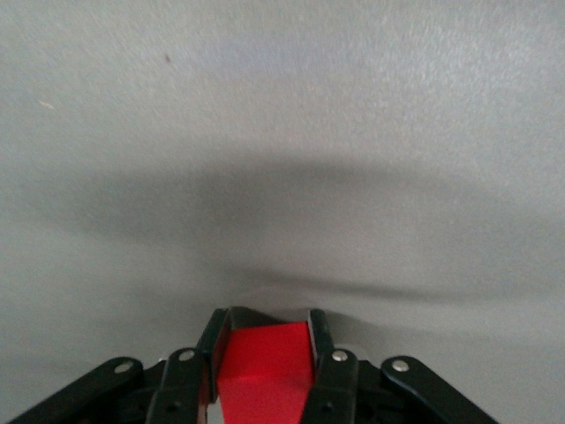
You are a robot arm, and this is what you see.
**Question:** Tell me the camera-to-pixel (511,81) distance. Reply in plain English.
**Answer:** The camera is 12.9 cm from pixel (511,81).

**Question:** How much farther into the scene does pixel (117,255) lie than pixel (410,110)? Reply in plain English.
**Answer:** Approximately 2.6 cm.

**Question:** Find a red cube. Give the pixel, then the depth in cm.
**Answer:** (264,375), 12.2 cm

